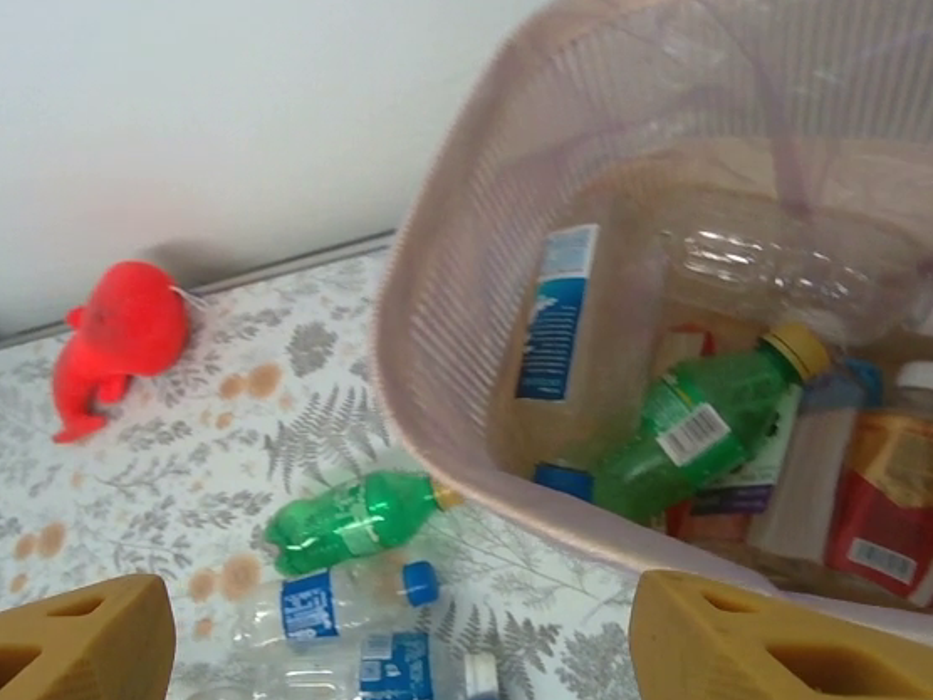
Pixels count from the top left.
Question: Along the tool's pointing axis, how far past the tip is the yellow cap in inches? A rough figure will do.
Answer: 9 inches ahead.

Question: With 4.9 inches more along my pointing direction, would I still be short of the blue-and-white label? (yes/no)
Answer: yes

Question: Tell me whether the blue-and-white label sits left of the fingers. (yes/no)
Answer: no

Question: What lateral offset separates the yellow cap from the gripper's fingertips in inches? A rough figure will do.
Answer: That's 8 inches right.

